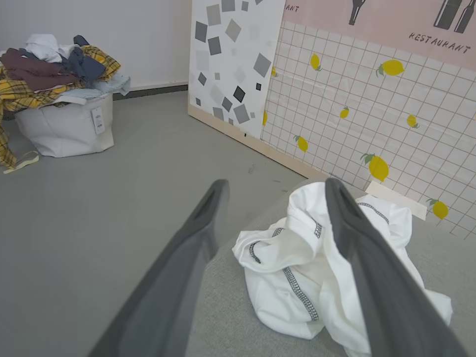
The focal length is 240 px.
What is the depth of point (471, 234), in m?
0.85
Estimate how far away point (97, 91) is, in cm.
96.6
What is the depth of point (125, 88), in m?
1.10
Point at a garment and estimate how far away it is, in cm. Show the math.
Pixel: (43, 76)
Opposite edges: (31, 89), (42, 60)
Size in the image = sqrt((42 - 31)^2 + (89 - 60)^2) = 31 px
Real size ≈ 10.5 cm
Distance from the camera = focal length * real size / size in the image = 240 * 10.5 / 31 = 81.3 cm
